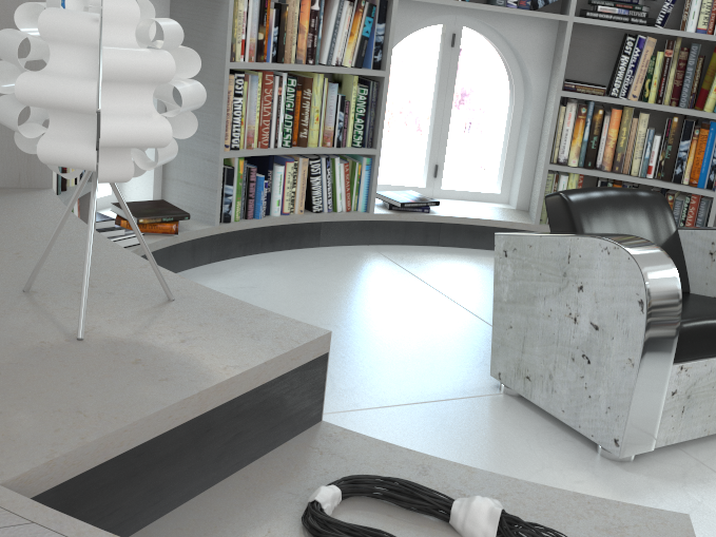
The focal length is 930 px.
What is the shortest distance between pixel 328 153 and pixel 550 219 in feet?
5.60

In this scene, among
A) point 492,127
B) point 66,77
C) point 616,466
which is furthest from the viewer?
point 492,127

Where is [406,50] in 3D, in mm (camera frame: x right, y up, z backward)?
(1622, 7238, -31097)

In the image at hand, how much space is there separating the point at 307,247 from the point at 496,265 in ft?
5.58

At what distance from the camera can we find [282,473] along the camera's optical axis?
1.51 m

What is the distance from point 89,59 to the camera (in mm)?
1427

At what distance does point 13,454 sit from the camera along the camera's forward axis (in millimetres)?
1144

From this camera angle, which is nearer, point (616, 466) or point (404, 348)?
point (616, 466)

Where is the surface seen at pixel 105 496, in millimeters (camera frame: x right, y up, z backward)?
(-327, -297, -1240)

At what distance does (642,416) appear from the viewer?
2739mm

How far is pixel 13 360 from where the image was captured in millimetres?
1403

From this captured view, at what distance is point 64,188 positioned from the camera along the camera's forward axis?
3.20 metres

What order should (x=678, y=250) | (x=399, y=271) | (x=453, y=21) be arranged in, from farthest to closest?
(x=453, y=21) > (x=399, y=271) > (x=678, y=250)

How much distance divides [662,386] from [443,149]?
2.85 meters

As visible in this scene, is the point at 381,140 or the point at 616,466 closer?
the point at 616,466

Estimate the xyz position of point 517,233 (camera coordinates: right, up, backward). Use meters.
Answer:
(0.53, 0.12, -3.11)

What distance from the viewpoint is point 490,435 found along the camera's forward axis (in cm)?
290

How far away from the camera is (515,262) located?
10.2 ft

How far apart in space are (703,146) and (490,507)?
3.87 m

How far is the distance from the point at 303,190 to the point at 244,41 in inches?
31.7

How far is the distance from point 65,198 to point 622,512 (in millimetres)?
2208

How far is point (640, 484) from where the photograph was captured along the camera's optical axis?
2675mm

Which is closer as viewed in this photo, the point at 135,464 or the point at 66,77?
the point at 135,464
